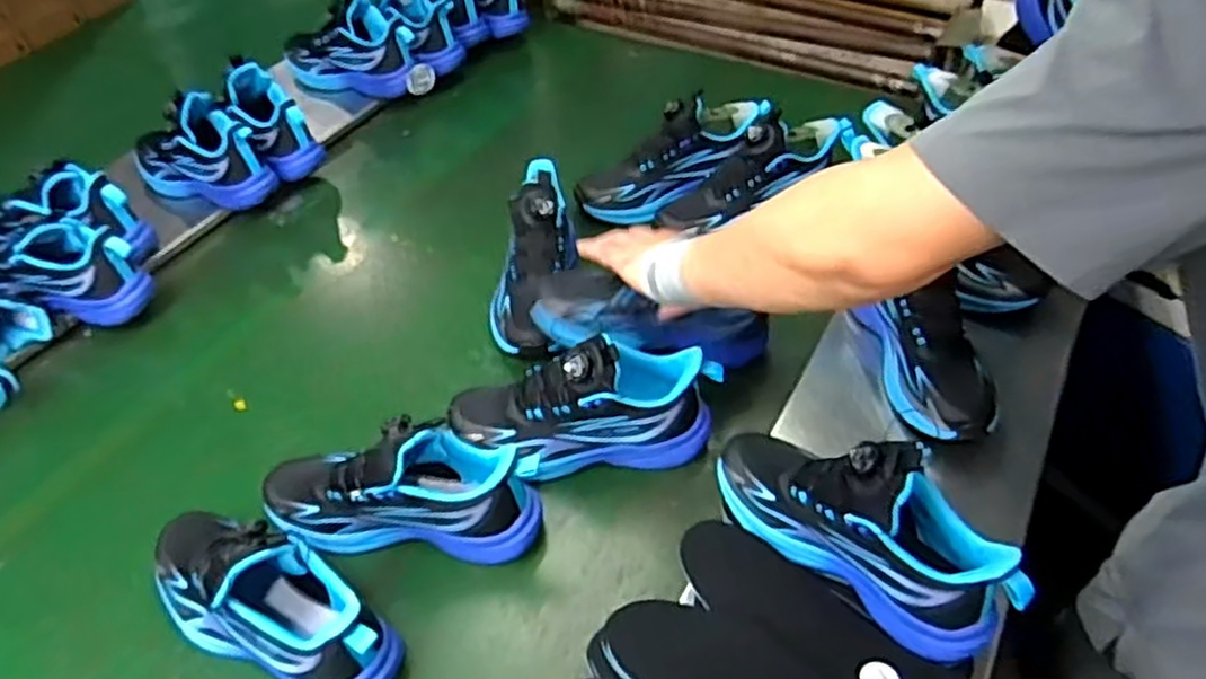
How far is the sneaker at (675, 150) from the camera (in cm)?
105.2
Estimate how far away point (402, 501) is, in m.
0.699
